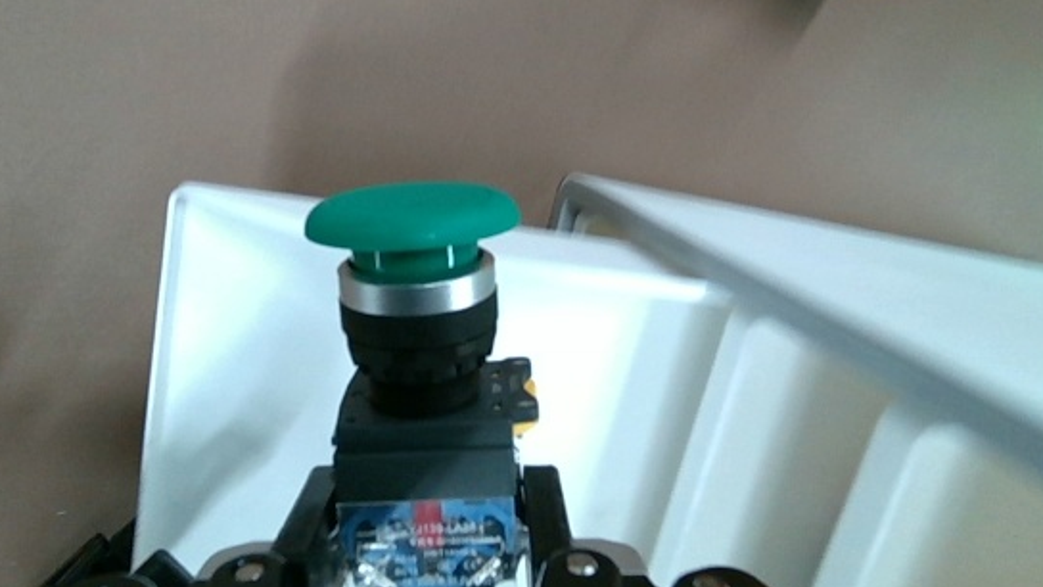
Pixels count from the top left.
1. Estimate how far from the lens the green button is. Reply in plain English.
It's about 129 mm away.
2. Estimate the physical length of the green button from the picture. Reply in plain English.
I make the green button about 35 mm.
